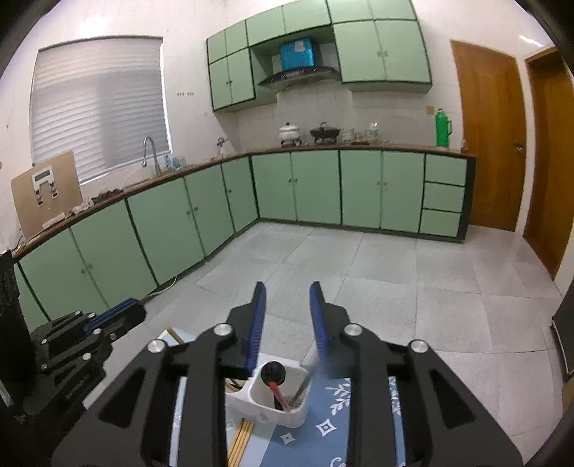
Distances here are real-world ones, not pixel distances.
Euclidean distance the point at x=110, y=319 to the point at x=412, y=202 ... 1.93 metres
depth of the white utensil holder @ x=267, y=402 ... 0.24 metres
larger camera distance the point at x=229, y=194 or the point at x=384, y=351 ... the point at x=229, y=194
